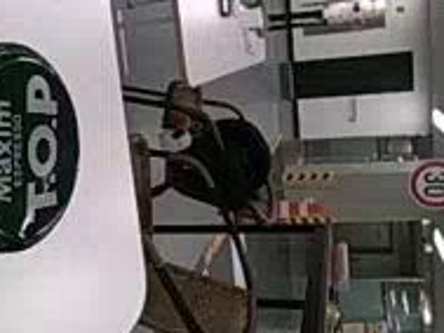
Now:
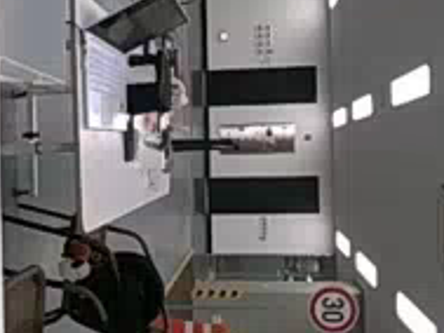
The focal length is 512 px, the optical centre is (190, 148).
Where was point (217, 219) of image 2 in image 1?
[303, 104]
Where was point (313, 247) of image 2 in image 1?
[407, 127]
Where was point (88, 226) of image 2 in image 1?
[193, 79]
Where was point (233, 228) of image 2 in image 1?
[321, 112]
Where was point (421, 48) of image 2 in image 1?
out of view
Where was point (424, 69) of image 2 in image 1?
out of view
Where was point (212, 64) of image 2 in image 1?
out of view
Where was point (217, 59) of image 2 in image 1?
out of view
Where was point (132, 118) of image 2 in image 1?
out of view
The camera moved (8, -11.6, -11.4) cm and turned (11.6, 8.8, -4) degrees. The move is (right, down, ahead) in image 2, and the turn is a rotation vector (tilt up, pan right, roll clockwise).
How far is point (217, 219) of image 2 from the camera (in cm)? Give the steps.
Same point in image 1: (303, 104)
Lens distortion: small
Corrected for the turn = (303, 104) rotated by (-11.6, -8.8, 4) degrees = (222, 213)
Shift in y = 213 - 219 = -6 px, too small to triangulate
Estimated depth ≈ 736.0 cm
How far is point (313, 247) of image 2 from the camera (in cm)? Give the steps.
Same point in image 1: (407, 127)
Lens distortion: small
Corrected for the turn = (407, 127) rotated by (-11.6, -8.8, 4) degrees = (319, 242)
Shift in x = 319 - 313 = 6 px, too small to triangulate
Estimated depth ≈ 738.3 cm
